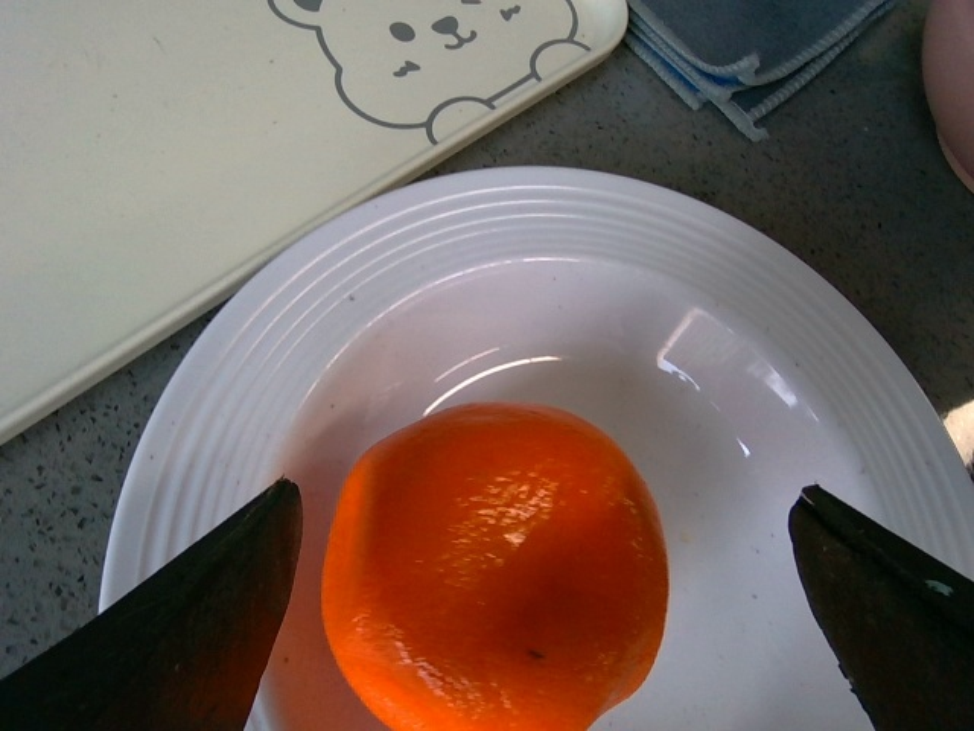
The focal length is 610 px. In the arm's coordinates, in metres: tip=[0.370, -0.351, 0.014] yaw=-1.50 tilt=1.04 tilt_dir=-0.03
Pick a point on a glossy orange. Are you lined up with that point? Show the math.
Glossy orange: pixel (495, 571)
Going straight down, the gripper lands at: (528, 513)
Offset right in the picture ≈ -0.006 m
Offset up in the picture ≈ -0.010 m
Picture right, in the arm's axes = (cos(yaw), sin(yaw)) = (cos(-1.50), sin(-1.50)) = (0.071, -0.997)
Picture up, in the arm's axes = (-sin(yaw), cos(yaw)) = (0.997, 0.071)
Move = offset right × picture right + offset up × picture up = -0.006 × (0.071, -0.997) + (-0.010) × (0.997, 0.071) = (-0.010, 0.005) m
Goal = tip + move = (0.370, -0.351) + (-0.010, 0.005) = (0.360, -0.346) m
Length of the move = √((-0.010)² + 0.005²) = 0.011 m
Lined up (within 0.02 m)? 0.011 < 0.02, so yes
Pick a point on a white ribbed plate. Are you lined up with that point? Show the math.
White ribbed plate: pixel (502, 229)
Going straight down, the gripper lands at: (528, 513)
Offset right in the picture ≈ 0.000 m
Offset up in the picture ≈ 0.087 m
Picture right, in the arm's axes = (cos(yaw), sin(yaw)) = (cos(-1.50), sin(-1.50)) = (0.071, -0.997)
Picture up, in the arm's axes = (-sin(yaw), cos(yaw)) = (0.997, 0.071)
Move = offset right × picture right + offset up × picture up = 0.000 × (0.071, -0.997) + 0.087 × (0.997, 0.071) = (0.087, 0.006) m
Goal = tip + move = (0.370, -0.351) + (0.087, 0.006) = (0.457, -0.345) m
Length of the move = √(0.087² + 0.006²) = 0.087 m
Lined up (within 0.02 m)? 0.087 ≥ 0.02, so no
